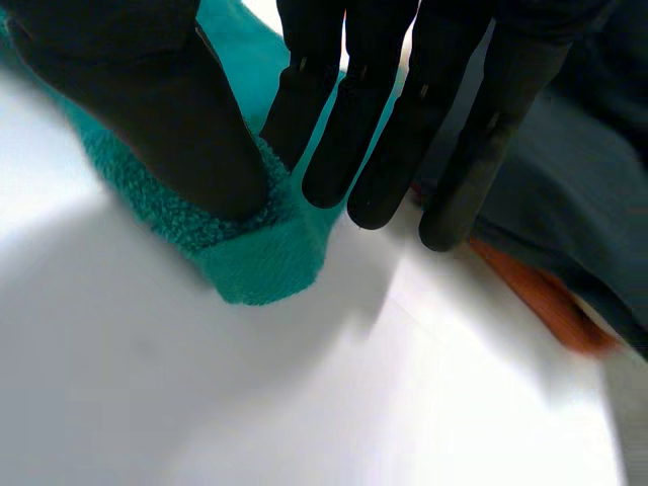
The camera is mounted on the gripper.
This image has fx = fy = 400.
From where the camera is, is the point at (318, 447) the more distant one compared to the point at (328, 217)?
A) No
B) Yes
A) No
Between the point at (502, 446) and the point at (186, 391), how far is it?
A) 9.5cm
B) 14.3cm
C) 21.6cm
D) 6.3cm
B) 14.3cm
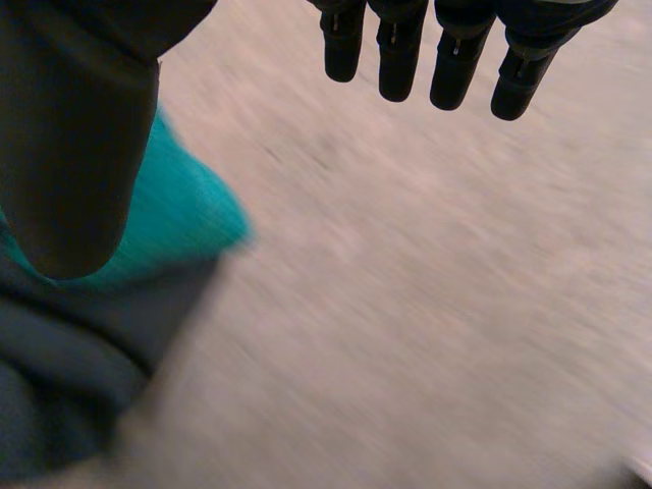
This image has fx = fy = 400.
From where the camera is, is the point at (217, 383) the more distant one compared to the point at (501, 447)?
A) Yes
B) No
B) No
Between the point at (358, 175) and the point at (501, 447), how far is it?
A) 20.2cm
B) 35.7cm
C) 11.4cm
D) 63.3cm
D) 63.3cm
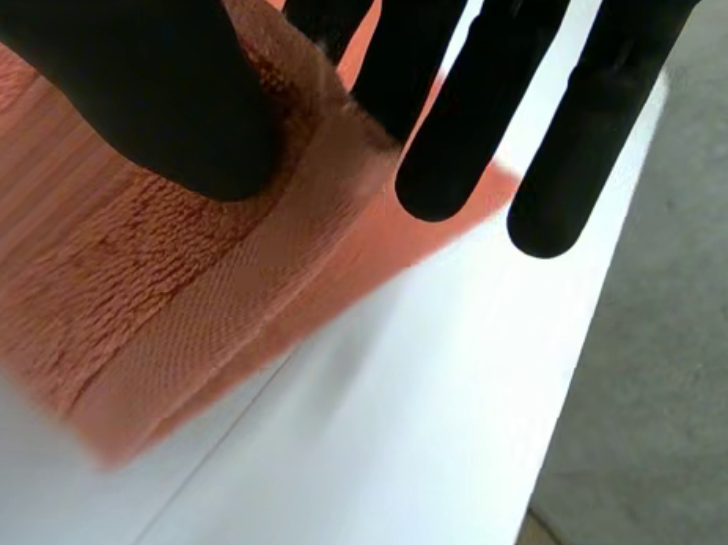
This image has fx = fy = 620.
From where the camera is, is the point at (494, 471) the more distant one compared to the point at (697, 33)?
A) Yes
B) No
B) No
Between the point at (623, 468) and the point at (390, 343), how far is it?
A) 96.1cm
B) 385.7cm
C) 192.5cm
A) 96.1cm
